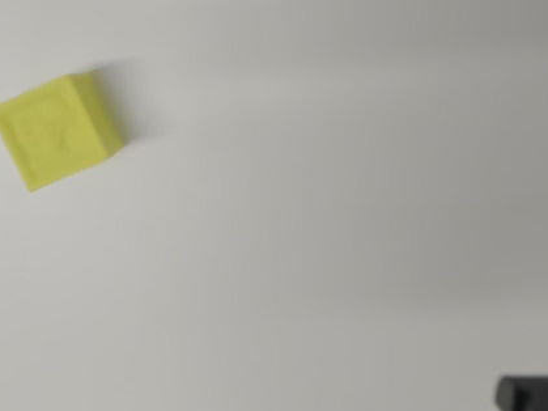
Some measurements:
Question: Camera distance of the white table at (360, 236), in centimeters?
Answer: 45.4

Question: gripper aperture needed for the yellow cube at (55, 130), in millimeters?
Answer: 71

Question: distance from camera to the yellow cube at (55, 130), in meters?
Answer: 0.395

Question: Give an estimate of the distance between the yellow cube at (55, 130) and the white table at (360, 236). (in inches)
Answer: 8.3

